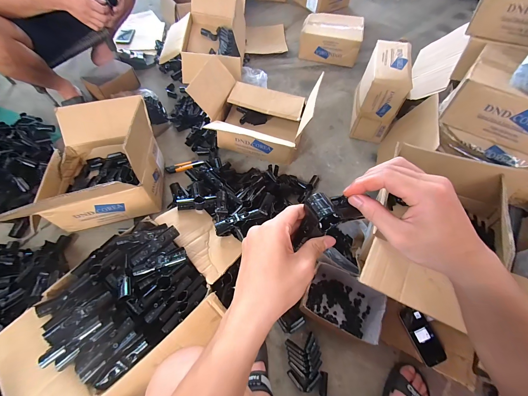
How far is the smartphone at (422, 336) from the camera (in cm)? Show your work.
Edge pixels: (406, 306), (439, 364)
Physical size across the line of sight: about 18.9 cm
Apparent size = sqrt((439 - 406)^2 + (364 - 306)^2) = 67 px
Focal length: about 230 px
Distance = focal length * physical size / apparent size = 230 * 18.9 / 67 = 64.9 cm
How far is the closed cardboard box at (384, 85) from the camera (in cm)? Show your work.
Edge pixels: (405, 41), (360, 140)
Physical size across the line of sight: about 47.4 cm
Apparent size = sqrt((405 - 360)^2 + (140 - 41)^2) = 109 px
Distance = focal length * physical size / apparent size = 230 * 47.4 / 109 = 100.0 cm
